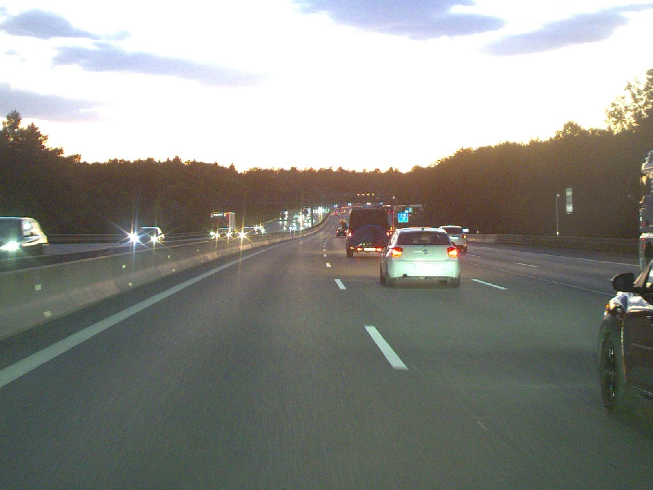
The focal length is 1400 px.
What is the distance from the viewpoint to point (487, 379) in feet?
46.4

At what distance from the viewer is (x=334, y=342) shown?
18.4 meters

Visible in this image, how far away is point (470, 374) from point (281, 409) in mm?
3391

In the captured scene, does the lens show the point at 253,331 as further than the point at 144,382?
Yes

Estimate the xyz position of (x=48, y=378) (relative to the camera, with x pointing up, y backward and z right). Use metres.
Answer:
(-1.32, -13.94, -2.78)

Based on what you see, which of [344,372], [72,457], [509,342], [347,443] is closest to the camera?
[72,457]

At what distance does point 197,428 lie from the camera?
10483 mm

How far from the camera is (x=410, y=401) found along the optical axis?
12.3 m

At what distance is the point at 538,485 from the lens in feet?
27.5

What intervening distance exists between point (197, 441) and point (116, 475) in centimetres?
142

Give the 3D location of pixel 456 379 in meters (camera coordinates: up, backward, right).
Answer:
(-1.34, -14.10, 1.31)

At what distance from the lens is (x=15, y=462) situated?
353 inches

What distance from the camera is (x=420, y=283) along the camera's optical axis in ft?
105

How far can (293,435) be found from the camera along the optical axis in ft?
33.7

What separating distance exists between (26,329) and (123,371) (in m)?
4.57

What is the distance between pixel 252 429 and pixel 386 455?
148cm

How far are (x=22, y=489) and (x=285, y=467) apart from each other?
5.75 feet

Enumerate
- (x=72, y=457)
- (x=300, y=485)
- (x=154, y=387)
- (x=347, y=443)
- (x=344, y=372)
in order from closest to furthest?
1. (x=300, y=485)
2. (x=72, y=457)
3. (x=347, y=443)
4. (x=154, y=387)
5. (x=344, y=372)

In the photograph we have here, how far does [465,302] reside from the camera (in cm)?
2802

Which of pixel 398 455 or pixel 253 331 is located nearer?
pixel 398 455

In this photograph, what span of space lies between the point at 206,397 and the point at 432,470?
3878 mm

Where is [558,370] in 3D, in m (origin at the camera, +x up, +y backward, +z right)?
(-1.35, -15.20, 2.52)
